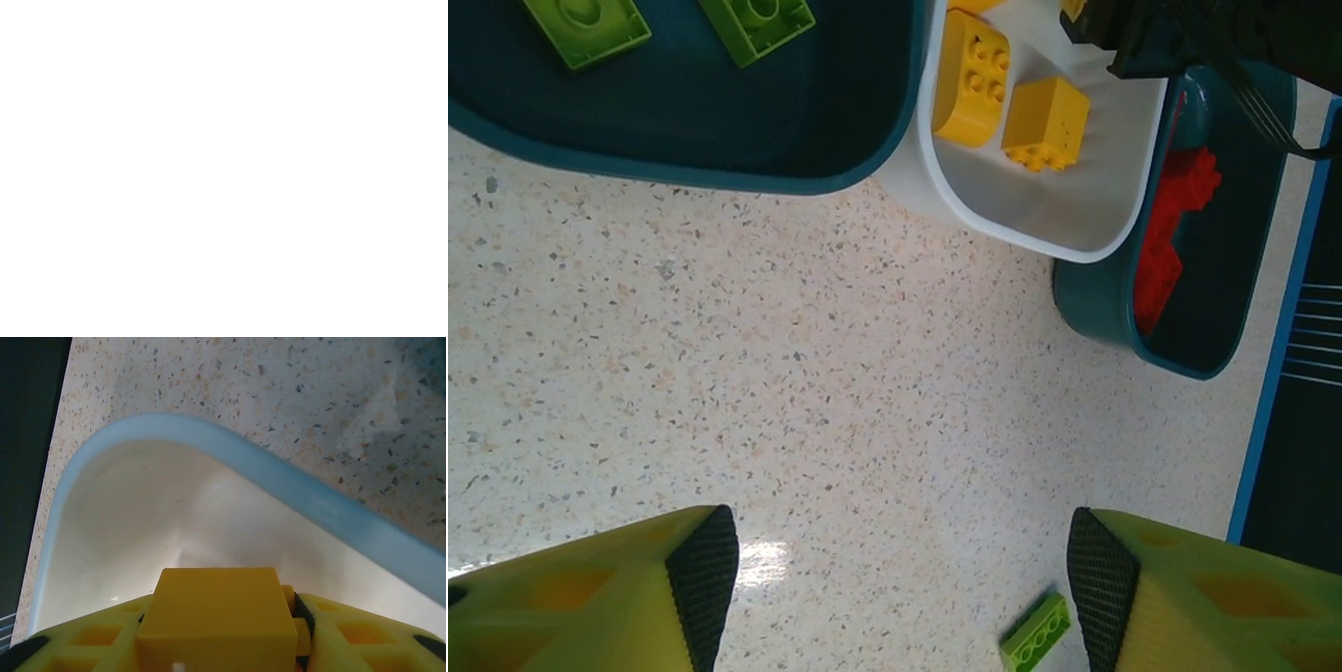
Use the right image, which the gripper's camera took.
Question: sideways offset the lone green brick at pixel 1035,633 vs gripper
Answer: 99 millimeters to the right.

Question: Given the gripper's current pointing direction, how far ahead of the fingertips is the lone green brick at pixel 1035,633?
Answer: 189 millimeters.

